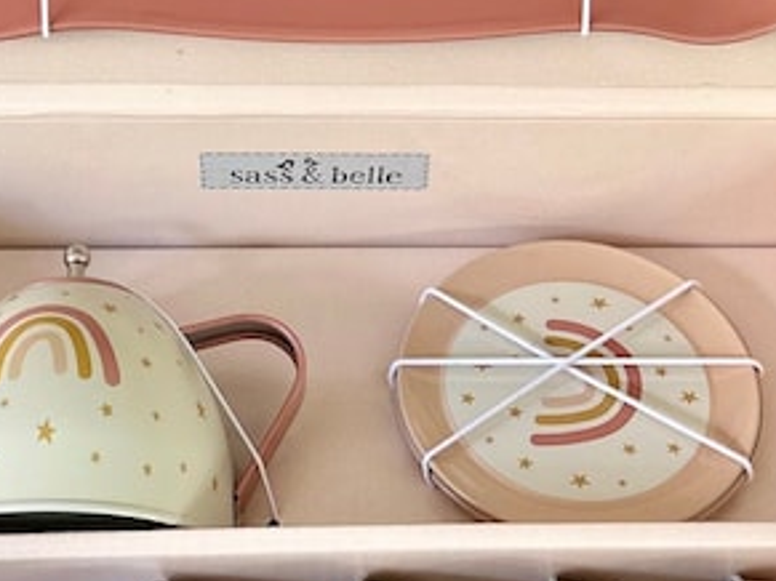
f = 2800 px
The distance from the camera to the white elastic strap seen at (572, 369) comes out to 0.645m.
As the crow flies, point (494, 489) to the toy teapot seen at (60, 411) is 0.104m.
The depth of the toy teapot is 0.581m.
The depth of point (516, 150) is 0.667m.
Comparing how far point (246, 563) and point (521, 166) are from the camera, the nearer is point (246, 563).
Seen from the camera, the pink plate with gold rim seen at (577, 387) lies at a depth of 0.644m.
